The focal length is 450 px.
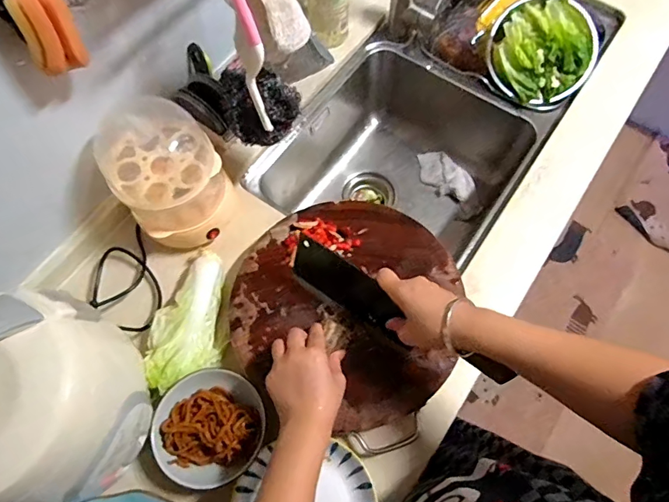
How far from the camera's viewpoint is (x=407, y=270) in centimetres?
62.4

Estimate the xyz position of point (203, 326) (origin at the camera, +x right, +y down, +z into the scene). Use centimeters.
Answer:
(-17.8, 10.5, 61.0)

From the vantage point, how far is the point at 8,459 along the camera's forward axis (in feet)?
1.35

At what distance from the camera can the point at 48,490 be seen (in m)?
0.45

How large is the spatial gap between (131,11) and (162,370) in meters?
0.45

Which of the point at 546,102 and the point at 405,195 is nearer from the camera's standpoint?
the point at 546,102

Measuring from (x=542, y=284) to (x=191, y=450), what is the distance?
128.2cm

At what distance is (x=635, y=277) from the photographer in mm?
1498

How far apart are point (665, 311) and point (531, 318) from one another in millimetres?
468

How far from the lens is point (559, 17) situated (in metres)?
0.80

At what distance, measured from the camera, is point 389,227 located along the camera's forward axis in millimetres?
651

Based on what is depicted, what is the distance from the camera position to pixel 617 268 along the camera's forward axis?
1.51 metres

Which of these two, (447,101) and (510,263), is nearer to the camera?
(510,263)

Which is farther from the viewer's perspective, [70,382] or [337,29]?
[337,29]

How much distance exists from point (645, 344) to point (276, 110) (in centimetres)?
145.0

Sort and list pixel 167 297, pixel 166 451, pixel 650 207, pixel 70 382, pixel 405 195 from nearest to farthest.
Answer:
pixel 70 382, pixel 166 451, pixel 167 297, pixel 405 195, pixel 650 207

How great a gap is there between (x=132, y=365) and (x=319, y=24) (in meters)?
0.64

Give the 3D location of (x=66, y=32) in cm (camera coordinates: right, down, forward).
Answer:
(-26.1, -21.2, 45.6)

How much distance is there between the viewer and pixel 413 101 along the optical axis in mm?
934

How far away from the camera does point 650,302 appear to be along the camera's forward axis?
1.46 meters

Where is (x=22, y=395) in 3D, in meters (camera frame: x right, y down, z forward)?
(-0.288, 0.135, 0.414)

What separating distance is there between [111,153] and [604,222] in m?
1.59

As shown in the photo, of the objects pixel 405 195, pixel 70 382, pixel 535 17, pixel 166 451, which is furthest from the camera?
pixel 405 195
